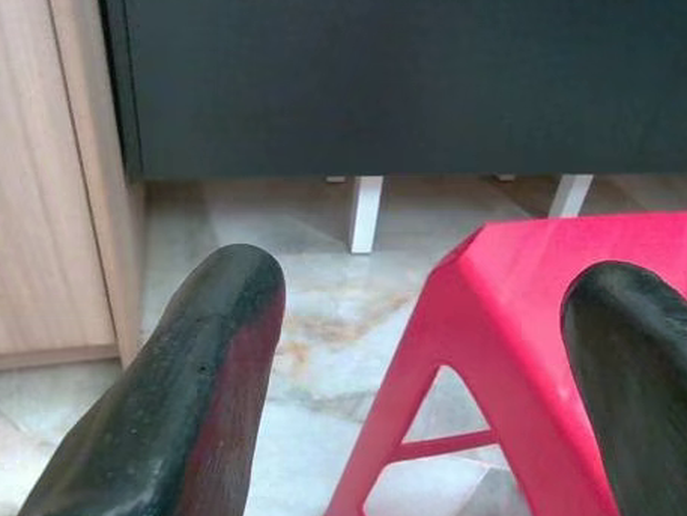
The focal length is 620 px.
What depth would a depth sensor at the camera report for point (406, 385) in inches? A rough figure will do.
19
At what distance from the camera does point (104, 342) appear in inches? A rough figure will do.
30
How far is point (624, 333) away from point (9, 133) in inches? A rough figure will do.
24
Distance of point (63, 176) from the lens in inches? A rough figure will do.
24
